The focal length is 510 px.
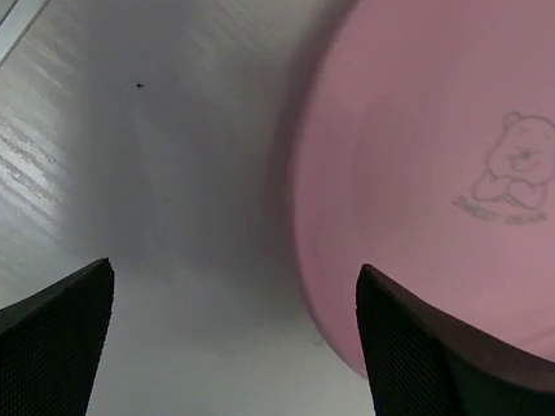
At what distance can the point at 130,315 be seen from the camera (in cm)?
18.2

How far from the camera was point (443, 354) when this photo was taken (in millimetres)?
83

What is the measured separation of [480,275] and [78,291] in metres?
0.159

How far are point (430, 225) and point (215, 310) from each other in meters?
0.088

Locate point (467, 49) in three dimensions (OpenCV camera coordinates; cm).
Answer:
(6.4, -5.3, 17.3)

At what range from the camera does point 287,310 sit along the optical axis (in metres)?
0.196

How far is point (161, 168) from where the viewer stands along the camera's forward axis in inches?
6.49

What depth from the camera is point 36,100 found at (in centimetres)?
14.9

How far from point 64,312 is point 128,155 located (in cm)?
6.5

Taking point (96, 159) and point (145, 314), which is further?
point (145, 314)

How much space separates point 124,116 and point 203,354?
9.6 cm

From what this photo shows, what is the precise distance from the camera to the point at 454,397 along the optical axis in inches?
3.00

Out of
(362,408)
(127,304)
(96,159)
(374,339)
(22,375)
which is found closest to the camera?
(22,375)

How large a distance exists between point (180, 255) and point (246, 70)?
67 mm

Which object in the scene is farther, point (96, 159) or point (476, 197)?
point (476, 197)

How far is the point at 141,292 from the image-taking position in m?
0.180

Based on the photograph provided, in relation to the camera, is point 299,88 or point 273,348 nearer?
point 299,88

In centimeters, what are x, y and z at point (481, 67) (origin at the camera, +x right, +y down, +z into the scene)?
(7.0, -4.8, 17.6)

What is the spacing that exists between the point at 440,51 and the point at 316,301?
99 millimetres

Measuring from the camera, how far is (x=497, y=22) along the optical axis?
0.563ft

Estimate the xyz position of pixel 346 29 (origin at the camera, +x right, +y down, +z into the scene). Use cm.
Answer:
(2.2, -5.7, 16.1)

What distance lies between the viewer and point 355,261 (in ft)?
0.638

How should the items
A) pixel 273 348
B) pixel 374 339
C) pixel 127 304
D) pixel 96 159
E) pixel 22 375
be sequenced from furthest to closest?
pixel 273 348 > pixel 127 304 > pixel 96 159 > pixel 374 339 > pixel 22 375
